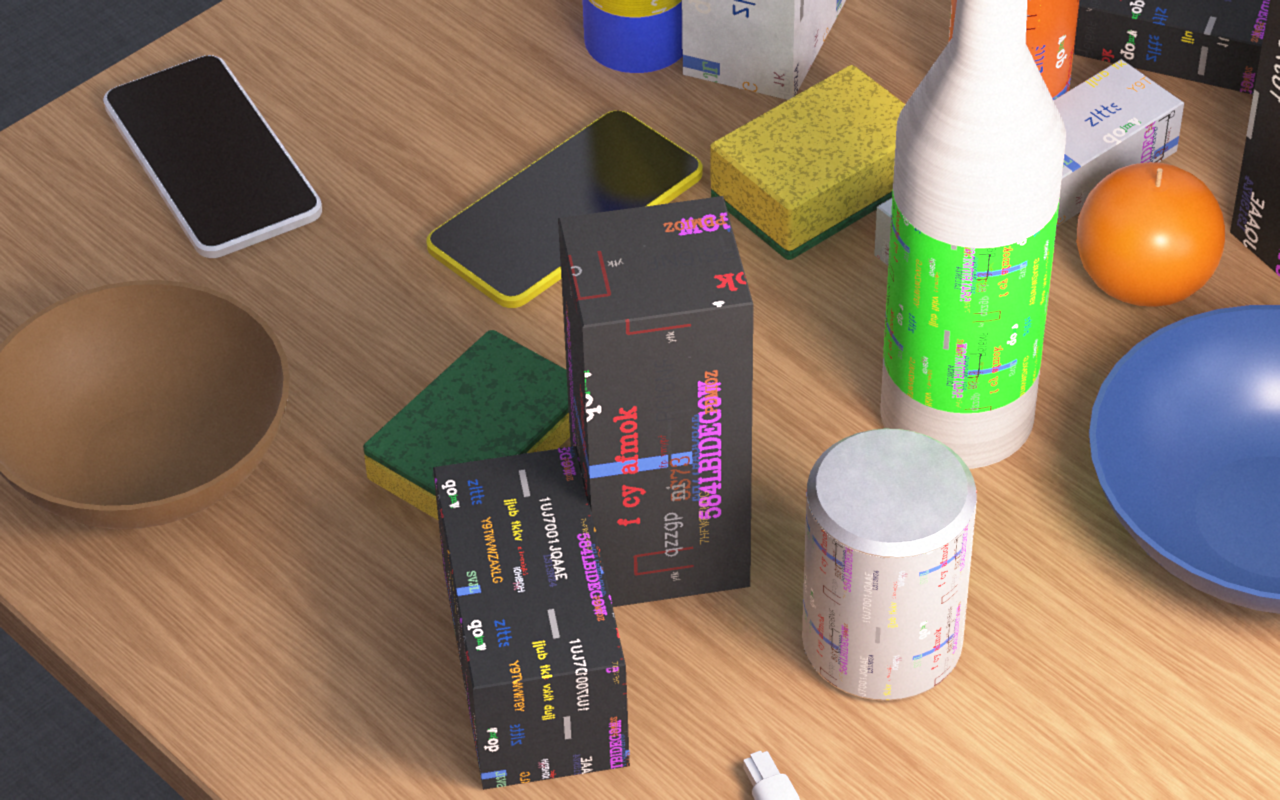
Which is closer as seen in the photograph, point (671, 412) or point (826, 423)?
point (671, 412)

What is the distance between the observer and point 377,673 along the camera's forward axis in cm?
138.1

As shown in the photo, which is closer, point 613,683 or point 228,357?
point 613,683

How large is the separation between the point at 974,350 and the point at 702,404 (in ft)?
0.514

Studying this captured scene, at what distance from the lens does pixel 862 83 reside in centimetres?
159.4

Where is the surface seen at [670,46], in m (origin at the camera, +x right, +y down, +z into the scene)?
(0.017, -0.195, 1.656)

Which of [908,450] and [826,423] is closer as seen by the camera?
[908,450]

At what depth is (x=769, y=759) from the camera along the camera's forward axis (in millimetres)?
1332

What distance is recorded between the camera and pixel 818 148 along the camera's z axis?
1560mm

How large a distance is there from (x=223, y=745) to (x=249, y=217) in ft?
1.105

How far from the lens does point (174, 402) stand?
1.493m

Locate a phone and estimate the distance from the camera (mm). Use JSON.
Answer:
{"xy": [551, 187], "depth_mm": 1589}

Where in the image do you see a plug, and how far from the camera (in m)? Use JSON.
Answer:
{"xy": [768, 779], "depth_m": 1.320}

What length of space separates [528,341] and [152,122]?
263mm

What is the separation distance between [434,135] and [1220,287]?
0.428 meters

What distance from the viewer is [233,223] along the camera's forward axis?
62.00 inches

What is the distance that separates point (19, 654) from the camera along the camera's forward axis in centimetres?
245.4

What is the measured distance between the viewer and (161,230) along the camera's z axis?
158.4cm

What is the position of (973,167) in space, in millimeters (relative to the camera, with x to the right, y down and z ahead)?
(147, -102, 1319)
